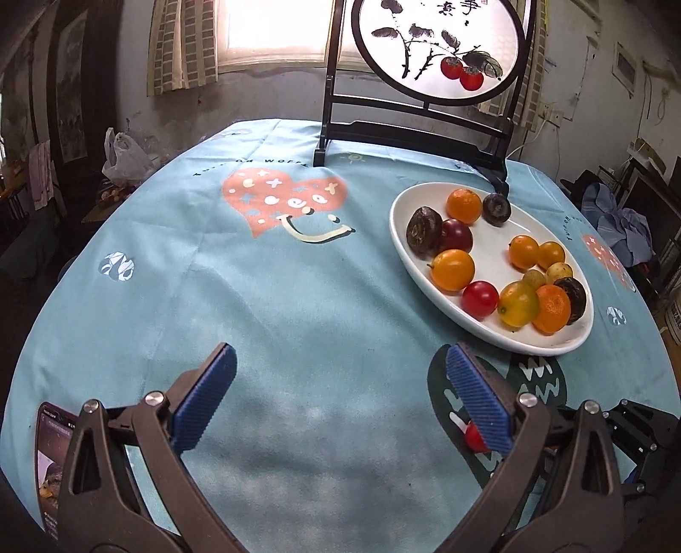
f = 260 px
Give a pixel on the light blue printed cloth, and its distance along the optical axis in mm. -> (298, 298), 200 mm
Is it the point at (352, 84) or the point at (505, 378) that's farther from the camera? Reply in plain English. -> The point at (352, 84) is the more distant one.
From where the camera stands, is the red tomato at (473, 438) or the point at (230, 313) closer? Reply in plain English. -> It looks like the red tomato at (473, 438) is nearer.
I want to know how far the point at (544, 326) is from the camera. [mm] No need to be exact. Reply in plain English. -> It's 177 mm away.
